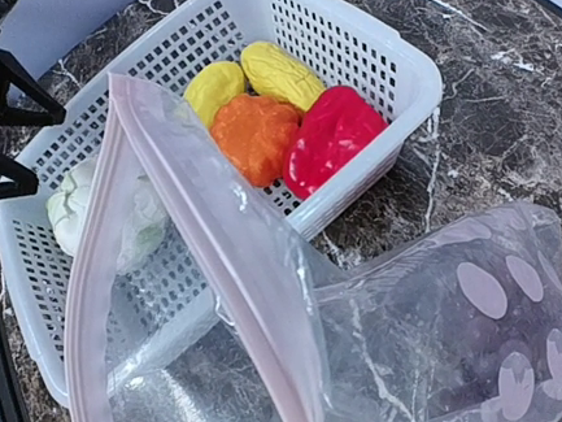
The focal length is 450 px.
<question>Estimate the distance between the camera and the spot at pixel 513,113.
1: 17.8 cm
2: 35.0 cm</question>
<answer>2</answer>
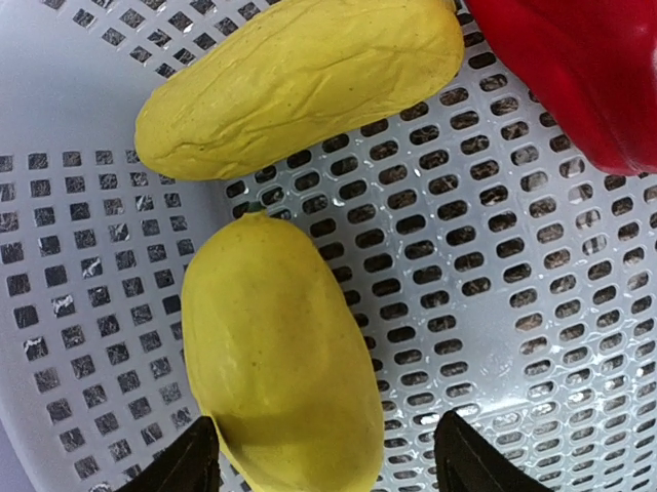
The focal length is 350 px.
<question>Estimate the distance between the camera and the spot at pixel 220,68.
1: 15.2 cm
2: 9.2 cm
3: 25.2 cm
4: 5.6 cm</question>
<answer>2</answer>
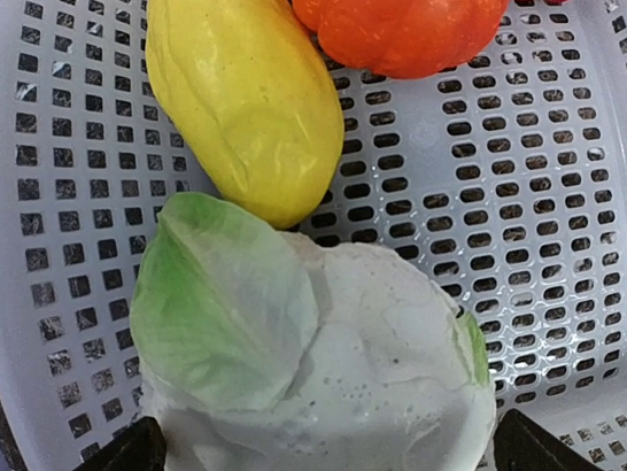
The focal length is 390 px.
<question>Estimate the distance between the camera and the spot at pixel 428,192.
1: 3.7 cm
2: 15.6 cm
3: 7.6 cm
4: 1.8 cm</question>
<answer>2</answer>
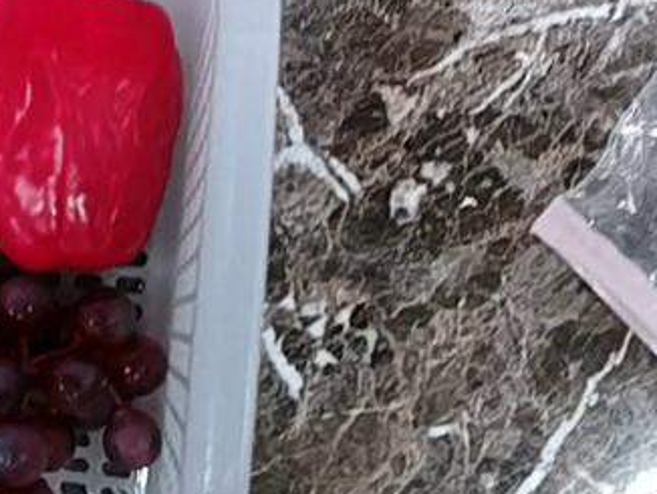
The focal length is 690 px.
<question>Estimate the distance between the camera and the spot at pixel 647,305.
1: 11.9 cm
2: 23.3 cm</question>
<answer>2</answer>
